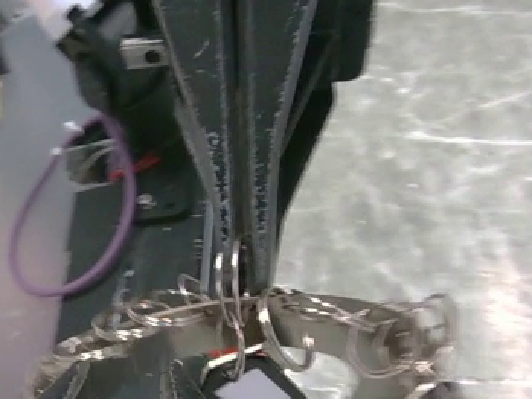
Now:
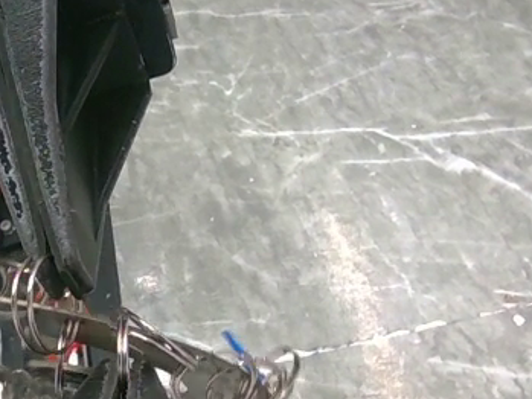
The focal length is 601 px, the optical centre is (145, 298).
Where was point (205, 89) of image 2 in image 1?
[377, 85]
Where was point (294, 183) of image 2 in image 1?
[463, 195]
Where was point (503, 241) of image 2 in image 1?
out of view
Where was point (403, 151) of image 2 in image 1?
out of view
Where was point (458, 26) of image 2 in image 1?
out of view
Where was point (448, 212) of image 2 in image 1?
out of view
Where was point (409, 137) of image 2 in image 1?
out of view
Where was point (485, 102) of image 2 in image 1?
out of view
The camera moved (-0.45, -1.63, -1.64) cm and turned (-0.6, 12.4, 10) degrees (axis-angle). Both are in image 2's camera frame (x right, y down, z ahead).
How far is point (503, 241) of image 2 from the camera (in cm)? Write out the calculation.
Same point in image 1: out of view, so can't triangulate
Depth ≈ 39.4 cm
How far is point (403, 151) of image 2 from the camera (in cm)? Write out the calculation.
Same point in image 1: out of view, so can't triangulate
Depth ≈ 44.2 cm
